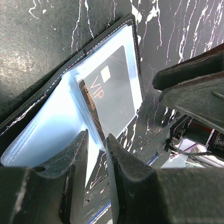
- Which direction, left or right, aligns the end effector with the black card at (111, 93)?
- right
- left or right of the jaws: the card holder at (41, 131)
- left
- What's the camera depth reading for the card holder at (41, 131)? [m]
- 0.114 m
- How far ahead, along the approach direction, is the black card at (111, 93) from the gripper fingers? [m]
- 0.031 m
